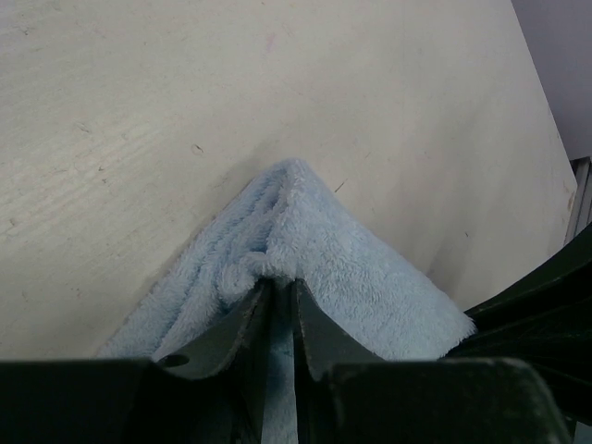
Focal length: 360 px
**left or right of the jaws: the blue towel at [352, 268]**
right

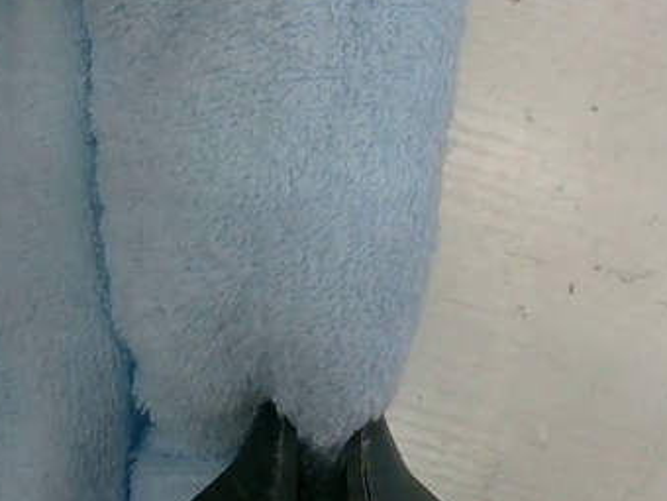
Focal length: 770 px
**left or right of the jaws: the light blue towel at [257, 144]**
left

